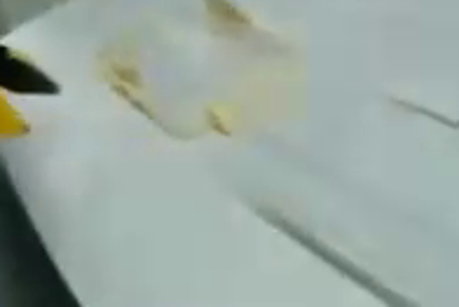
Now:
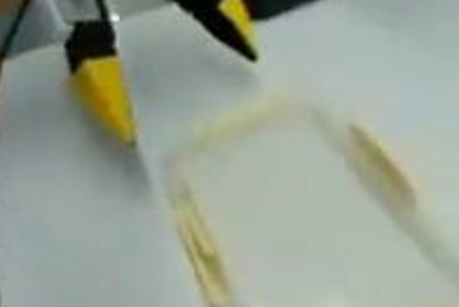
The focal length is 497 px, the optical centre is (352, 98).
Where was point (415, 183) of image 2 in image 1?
[255, 26]
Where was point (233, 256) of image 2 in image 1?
[147, 87]
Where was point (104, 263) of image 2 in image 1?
[68, 119]
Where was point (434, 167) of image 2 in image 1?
[267, 16]
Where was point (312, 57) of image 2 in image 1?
out of view
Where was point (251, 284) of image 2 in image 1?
[160, 95]
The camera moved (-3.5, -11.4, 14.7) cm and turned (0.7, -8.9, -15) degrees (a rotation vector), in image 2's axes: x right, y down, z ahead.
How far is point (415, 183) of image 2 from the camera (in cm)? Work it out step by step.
Match in image 1: (255, 26)
Lens distortion: small
With the camera's turn undone = (255, 26) rotated by (-0.7, 8.9, 15) degrees = (353, 21)
Disparity in y = 21 - 183 = -162 px
Pixels from centre = 21 - 98 = -77 px
Depth = (focal length × move down - pixels from centre × move ahead) / disparity = (497 × (-11.4) - (-77) × 14.7) / (-162) = (-5665.8 - (-1131.9)) / (-162) = -4533.9 / (-162) = 28.0 cm
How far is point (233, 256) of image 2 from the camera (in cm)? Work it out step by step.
Match in image 1: (147, 87)
Lens distortion: too large to triangulate
Depth by eye ≈ 22.9 cm
